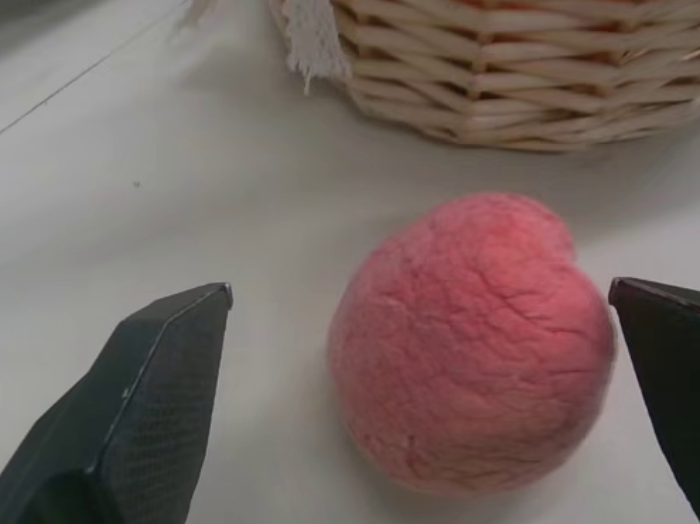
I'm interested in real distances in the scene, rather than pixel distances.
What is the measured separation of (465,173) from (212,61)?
0.113 m

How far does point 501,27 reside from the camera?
14.2cm

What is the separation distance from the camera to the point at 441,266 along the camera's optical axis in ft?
0.322

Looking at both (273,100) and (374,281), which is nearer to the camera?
(374,281)

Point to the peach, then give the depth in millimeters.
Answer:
[473, 339], 90 millimeters

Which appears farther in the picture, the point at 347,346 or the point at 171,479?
the point at 347,346

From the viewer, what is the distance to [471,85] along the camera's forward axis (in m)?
0.158

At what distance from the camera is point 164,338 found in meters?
0.071

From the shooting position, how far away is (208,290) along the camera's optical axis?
95mm

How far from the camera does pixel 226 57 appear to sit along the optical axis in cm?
22.3

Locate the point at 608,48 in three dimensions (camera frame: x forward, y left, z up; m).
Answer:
(0.143, -0.068, 0.056)

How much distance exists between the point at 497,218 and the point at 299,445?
0.067 meters

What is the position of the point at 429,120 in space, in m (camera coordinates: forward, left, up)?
(0.176, -0.025, 0.045)

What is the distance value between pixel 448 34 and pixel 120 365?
0.125 metres

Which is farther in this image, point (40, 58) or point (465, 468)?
point (40, 58)

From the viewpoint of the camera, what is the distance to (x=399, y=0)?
15.0 centimetres

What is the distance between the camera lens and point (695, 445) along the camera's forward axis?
0.076 metres

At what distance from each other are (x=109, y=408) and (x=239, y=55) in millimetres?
190
